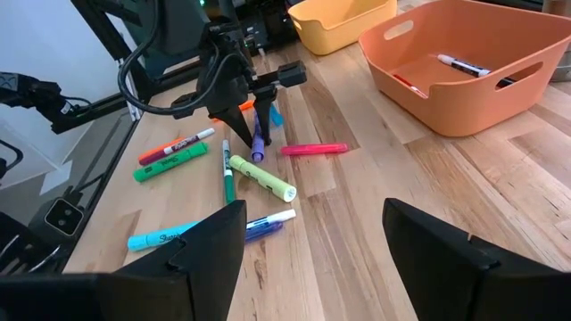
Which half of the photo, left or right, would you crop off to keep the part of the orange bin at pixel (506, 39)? left
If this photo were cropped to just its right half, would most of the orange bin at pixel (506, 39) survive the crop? yes
